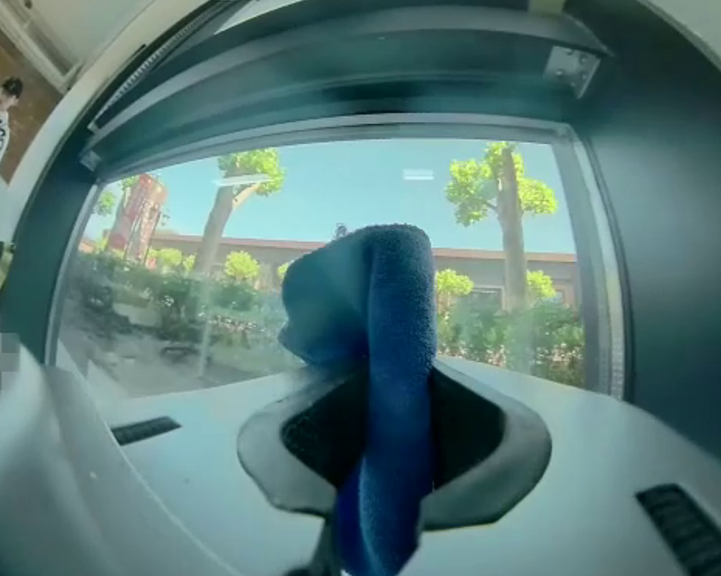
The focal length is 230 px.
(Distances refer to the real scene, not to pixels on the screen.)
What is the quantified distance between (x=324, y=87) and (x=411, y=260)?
0.615 ft

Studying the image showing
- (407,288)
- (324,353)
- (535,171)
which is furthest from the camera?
(535,171)

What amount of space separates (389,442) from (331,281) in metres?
0.074

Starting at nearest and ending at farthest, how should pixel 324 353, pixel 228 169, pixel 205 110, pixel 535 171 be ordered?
pixel 324 353, pixel 535 171, pixel 205 110, pixel 228 169

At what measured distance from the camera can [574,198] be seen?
126 millimetres

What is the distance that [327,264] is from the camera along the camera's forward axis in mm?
112

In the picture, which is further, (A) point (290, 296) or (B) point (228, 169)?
(B) point (228, 169)

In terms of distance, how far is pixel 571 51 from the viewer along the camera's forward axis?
6.8 cm

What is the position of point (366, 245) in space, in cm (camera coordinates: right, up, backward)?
(0.3, 1.9, -10.4)

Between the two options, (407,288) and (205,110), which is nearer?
(407,288)

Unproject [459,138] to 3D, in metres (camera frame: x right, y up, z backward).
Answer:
(0.089, 0.137, -0.174)

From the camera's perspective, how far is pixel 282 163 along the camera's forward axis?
0.233m

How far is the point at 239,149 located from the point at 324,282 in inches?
9.75

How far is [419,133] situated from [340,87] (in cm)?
8.5

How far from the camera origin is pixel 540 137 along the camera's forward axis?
141 mm

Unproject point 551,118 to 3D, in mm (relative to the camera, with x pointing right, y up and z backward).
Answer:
(157, 138, -122)

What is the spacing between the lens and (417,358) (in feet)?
0.283

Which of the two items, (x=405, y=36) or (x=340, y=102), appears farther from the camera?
(x=340, y=102)

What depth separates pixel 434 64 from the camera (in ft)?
0.407

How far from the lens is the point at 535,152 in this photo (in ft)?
0.484

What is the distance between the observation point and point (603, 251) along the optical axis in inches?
4.10

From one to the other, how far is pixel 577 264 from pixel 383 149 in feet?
0.647

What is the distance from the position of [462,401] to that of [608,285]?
129 mm
